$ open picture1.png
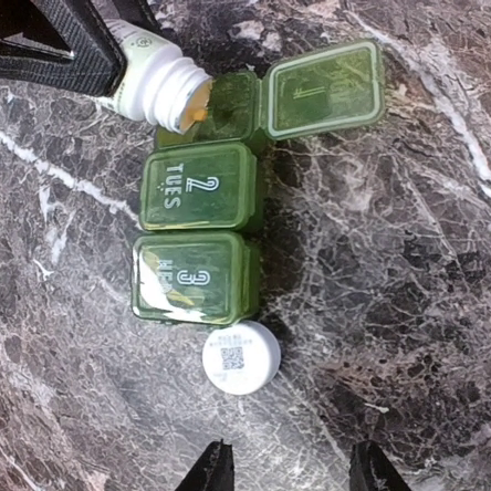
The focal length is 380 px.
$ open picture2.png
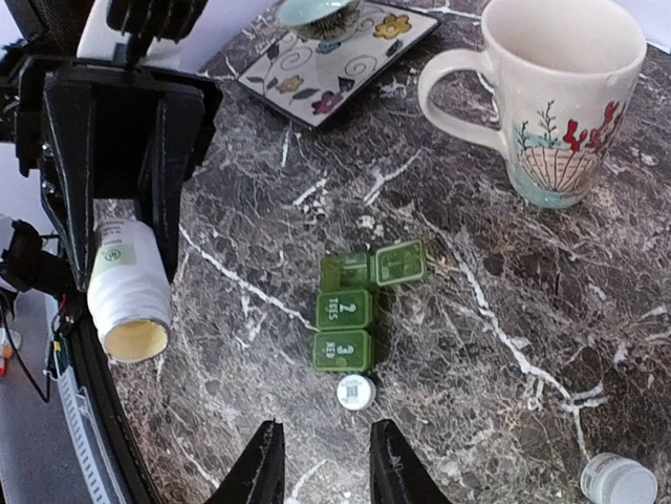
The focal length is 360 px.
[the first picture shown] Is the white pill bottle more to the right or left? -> left
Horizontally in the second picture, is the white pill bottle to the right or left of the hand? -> left
